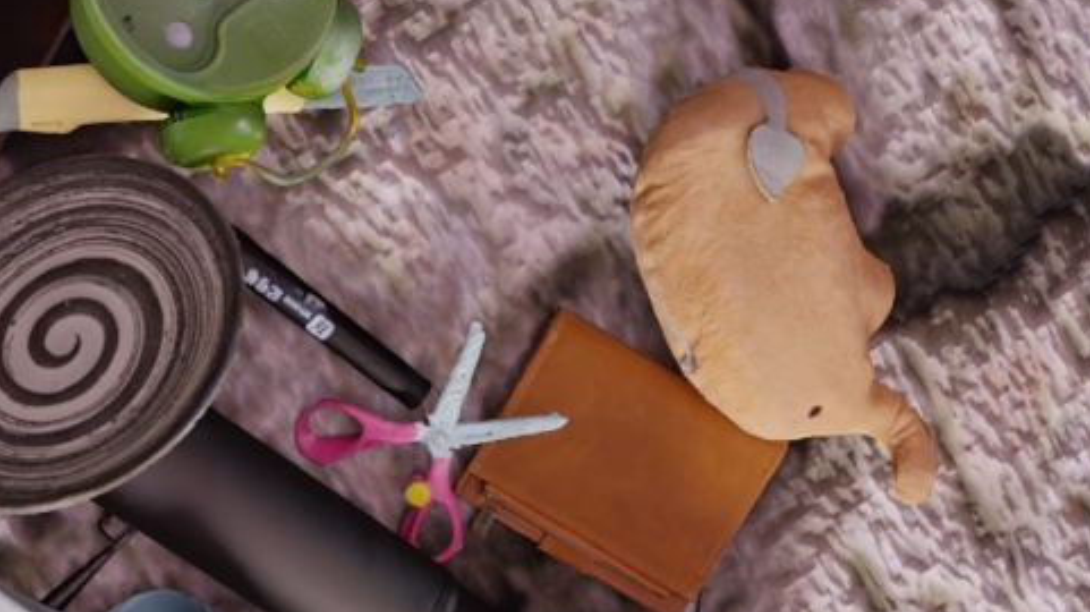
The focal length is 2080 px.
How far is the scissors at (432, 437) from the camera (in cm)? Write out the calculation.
Edges: (555, 412), (433, 558)
Actual size parallel to the image plane ≈ 8.9 cm
Apparent size = √((555 − 433)² + (558 − 412)²) = 190 px
Distance = focal length × actual size / apparent size = 2080 × 8.9 / 190 = 97.4 cm
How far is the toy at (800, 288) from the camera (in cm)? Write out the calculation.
Edges: (797, 68), (902, 502)
Actual size parallel to the image plane ≈ 21.3 cm
Apparent size = √((902 − 797)² + (502 − 68)²) = 447 px
Distance = focal length × actual size / apparent size = 2080 × 21.3 / 447 = 99.1 cm
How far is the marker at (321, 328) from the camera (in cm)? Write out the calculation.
Edges: (238, 252), (423, 401)
Actual size parallel to the image plane ≈ 11.2 cm
Apparent size = √((423 − 238)² + (401 − 252)²) = 238 px
Distance = focal length × actual size / apparent size = 2080 × 11.2 / 238 = 97.9 cm
